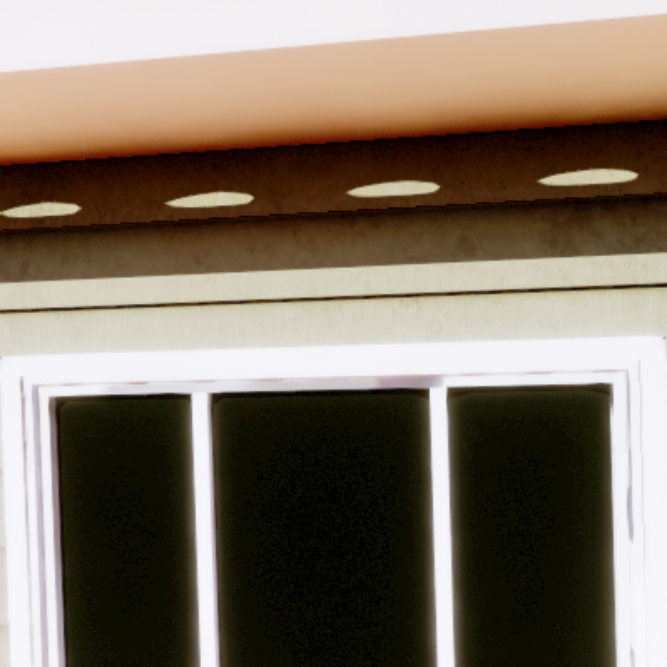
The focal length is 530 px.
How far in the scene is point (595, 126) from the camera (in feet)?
4.82

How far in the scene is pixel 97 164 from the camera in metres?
1.78

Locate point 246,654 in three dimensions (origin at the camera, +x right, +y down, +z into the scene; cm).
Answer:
(-27, 101, 167)

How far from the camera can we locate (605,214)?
1.45 meters

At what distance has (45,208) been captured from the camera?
1801mm

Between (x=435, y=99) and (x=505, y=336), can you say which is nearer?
(x=435, y=99)

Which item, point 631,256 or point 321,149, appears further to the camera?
point 321,149

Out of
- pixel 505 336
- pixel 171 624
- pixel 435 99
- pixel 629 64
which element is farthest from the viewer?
pixel 171 624

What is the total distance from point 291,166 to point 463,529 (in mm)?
1202

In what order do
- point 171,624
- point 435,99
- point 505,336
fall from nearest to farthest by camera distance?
point 435,99 → point 505,336 → point 171,624

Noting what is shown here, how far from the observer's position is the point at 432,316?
1543 mm

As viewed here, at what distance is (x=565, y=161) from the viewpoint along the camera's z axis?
58.1 inches

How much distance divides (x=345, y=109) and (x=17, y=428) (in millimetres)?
1397

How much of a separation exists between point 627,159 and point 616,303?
15.8 inches

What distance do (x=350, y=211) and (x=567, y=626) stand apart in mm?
1386

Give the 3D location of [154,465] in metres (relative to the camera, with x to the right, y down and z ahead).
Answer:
(-0.56, 0.43, 1.76)

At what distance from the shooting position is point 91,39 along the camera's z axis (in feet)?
4.02

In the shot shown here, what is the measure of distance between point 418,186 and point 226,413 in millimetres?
908

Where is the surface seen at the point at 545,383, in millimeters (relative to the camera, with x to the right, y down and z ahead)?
(621, 147, 1488)

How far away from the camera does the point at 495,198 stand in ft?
4.94

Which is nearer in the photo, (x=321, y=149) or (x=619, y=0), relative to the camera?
(x=619, y=0)

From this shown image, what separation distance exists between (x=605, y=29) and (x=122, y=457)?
5.70 feet

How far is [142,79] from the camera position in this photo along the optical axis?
128cm
